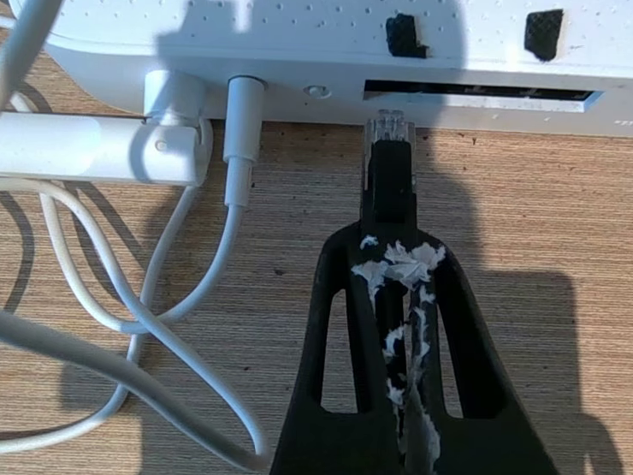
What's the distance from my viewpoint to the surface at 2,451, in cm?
13.7

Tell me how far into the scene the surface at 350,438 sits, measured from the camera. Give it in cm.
7.9

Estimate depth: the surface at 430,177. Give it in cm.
15.4

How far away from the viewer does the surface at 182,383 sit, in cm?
14.3

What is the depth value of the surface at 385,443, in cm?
7.8

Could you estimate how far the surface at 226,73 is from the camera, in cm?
13.0

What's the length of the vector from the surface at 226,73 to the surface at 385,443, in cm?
9.0

